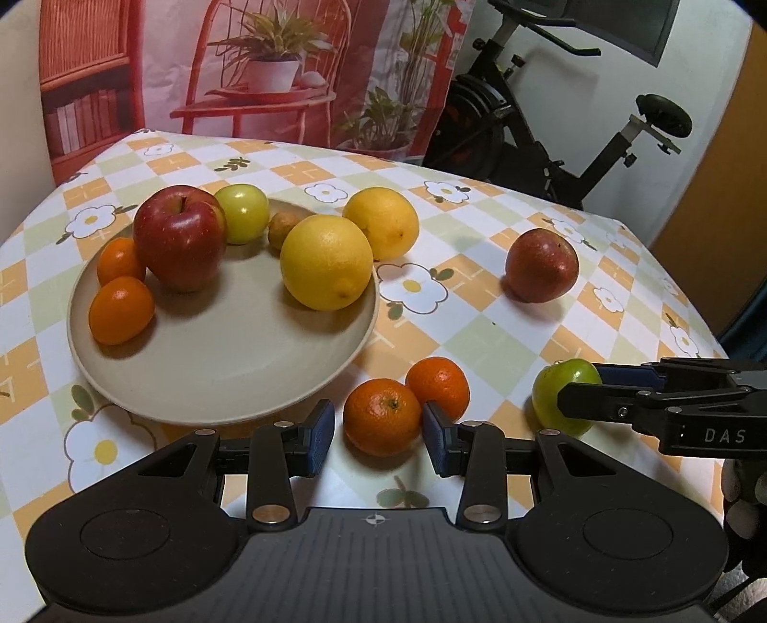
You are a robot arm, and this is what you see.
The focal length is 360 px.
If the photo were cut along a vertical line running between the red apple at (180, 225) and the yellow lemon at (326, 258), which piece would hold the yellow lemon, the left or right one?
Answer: right
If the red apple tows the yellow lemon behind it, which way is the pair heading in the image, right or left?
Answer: left
